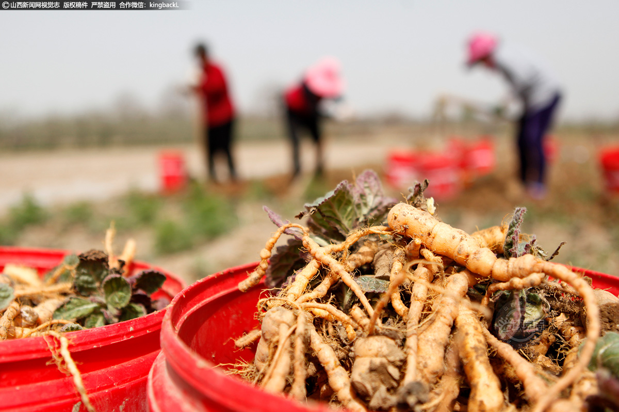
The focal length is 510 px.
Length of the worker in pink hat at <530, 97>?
136 cm.
